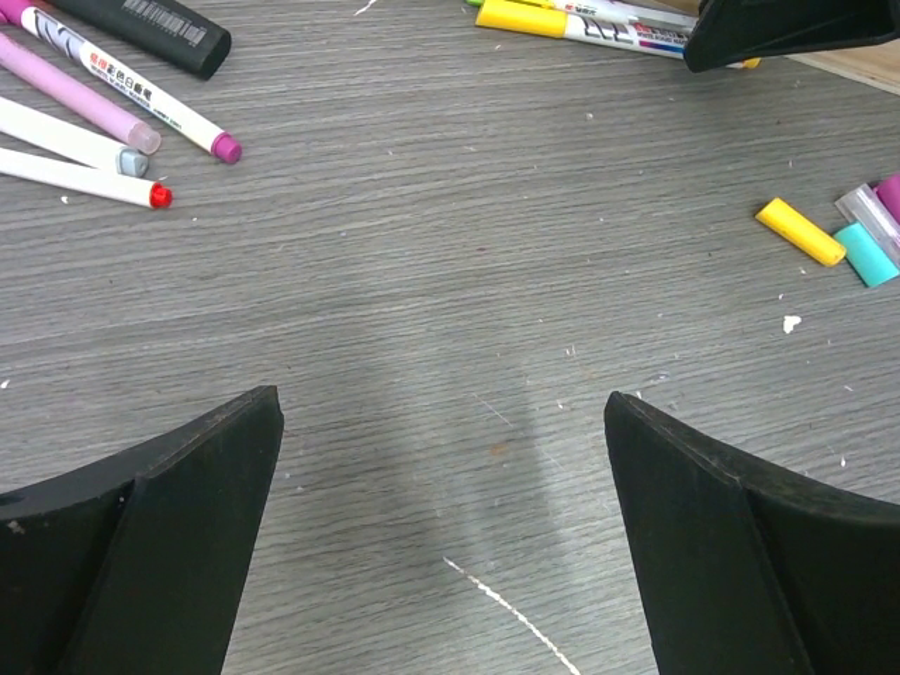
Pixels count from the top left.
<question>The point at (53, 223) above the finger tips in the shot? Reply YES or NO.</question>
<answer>YES.</answer>
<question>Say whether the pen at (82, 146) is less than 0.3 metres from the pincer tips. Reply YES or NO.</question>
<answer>YES</answer>
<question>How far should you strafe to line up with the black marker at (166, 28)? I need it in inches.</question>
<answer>Approximately 4.5 inches left.</answer>
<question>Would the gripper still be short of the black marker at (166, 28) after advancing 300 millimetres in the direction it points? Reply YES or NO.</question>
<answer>NO</answer>
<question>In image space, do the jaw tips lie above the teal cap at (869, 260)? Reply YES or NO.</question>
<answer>NO.</answer>
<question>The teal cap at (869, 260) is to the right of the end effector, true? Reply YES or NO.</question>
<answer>YES</answer>
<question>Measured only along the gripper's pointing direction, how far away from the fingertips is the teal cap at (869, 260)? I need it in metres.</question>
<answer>Close to 0.105 metres.</answer>
